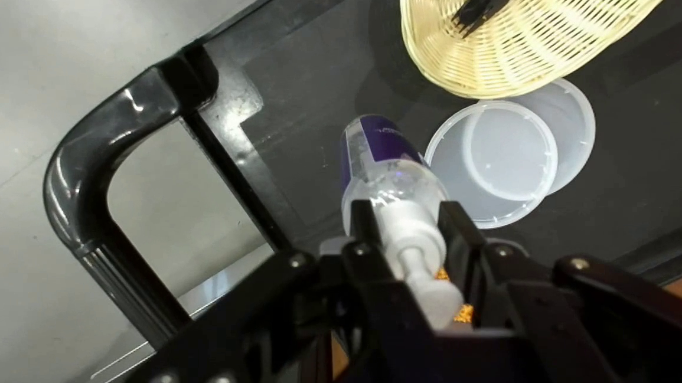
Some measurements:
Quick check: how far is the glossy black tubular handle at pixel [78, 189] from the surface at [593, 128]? 16.5in.
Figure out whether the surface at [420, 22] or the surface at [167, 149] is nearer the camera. The surface at [420, 22].
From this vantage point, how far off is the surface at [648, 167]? 16.3in.
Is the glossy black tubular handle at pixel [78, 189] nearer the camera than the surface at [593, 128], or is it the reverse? The glossy black tubular handle at pixel [78, 189].
